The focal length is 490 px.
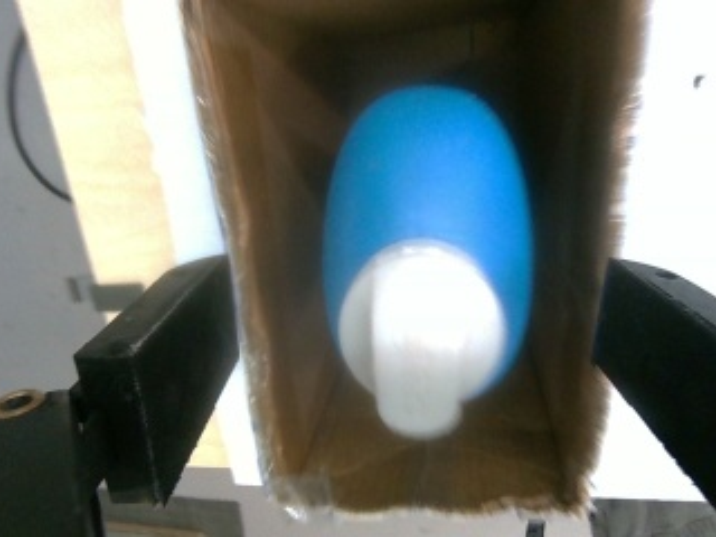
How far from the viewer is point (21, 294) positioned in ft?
3.714

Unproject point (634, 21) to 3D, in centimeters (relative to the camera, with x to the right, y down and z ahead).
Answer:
(5.8, -5.1, 9.9)

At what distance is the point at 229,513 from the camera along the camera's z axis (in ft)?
4.300

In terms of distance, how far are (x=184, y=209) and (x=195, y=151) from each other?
39mm

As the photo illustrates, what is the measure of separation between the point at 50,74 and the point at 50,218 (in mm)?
871

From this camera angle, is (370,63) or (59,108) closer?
(370,63)

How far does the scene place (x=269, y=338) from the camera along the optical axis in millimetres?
137

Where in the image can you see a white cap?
(424, 336)

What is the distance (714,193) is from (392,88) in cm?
17.8

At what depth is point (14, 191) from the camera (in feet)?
3.425

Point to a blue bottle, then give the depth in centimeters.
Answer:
(430, 189), 11.9 centimeters

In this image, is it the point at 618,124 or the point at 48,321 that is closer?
the point at 618,124

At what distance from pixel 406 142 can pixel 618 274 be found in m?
0.061

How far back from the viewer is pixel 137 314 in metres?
0.079

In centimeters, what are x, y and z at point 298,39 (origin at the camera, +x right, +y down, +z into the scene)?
(-2.2, -8.3, 17.7)

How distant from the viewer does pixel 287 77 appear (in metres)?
0.161

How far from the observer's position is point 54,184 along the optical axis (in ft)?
3.353

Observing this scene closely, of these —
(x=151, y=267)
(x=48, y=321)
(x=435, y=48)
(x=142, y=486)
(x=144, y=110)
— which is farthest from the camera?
(x=48, y=321)

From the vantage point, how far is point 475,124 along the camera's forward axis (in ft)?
0.425
